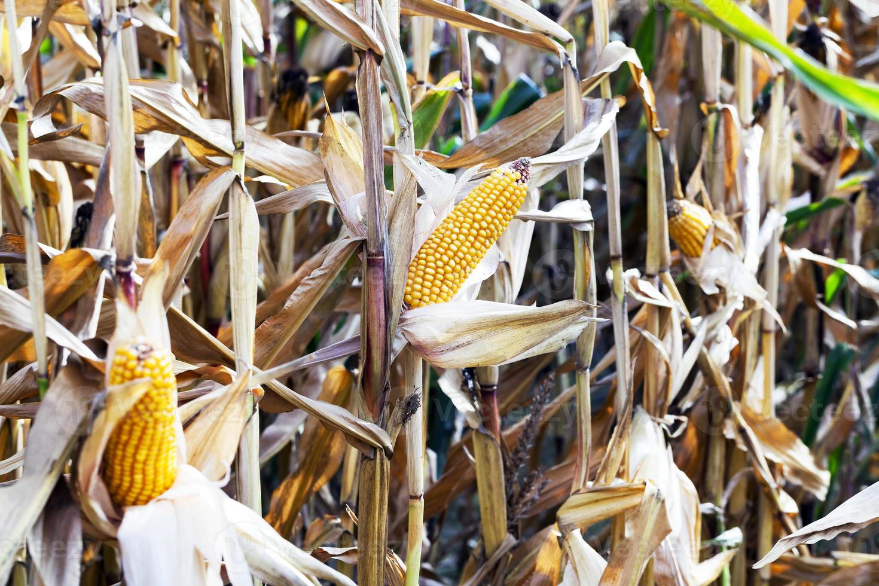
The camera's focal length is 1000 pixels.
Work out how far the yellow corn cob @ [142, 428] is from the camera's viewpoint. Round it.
About 82 cm.
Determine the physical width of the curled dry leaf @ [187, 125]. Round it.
Probably around 5 cm.
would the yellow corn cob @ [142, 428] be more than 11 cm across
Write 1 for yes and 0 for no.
0
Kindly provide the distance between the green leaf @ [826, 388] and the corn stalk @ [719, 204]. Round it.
~42 cm
